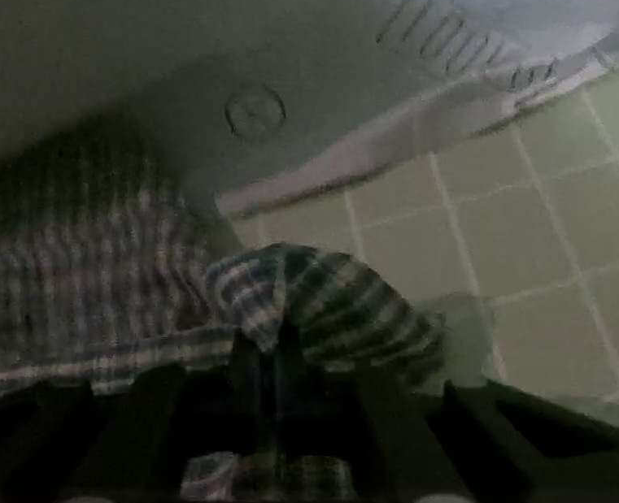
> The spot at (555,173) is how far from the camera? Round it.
Estimated at 0.22 meters.
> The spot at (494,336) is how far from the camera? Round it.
Estimated at 0.19 meters.
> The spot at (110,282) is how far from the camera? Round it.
Estimated at 0.23 meters.
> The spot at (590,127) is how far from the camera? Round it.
Estimated at 0.23 meters.
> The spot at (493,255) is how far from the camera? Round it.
Estimated at 0.21 meters.
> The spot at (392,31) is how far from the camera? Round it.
Estimated at 0.24 meters.
